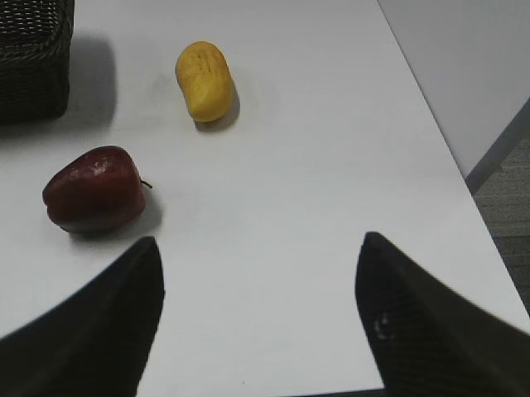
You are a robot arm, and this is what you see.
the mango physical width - 2.3 inches
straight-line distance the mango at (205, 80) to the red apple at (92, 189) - 7.3 inches
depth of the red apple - 13.8 inches
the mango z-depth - 18.3 inches
